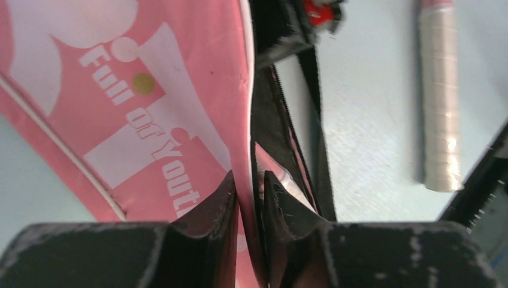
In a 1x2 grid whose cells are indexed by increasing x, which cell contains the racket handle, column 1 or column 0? column 1
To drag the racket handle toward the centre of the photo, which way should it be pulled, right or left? left
